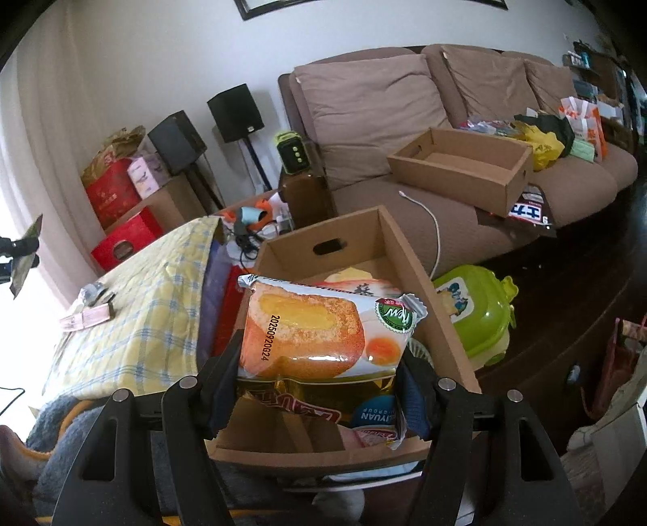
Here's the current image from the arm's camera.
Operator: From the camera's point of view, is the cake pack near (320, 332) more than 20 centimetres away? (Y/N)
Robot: N.
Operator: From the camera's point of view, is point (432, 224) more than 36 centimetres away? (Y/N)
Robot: Y.
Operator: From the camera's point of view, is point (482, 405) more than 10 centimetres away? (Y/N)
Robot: N.
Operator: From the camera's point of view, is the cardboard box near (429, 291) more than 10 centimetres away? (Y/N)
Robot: Y.
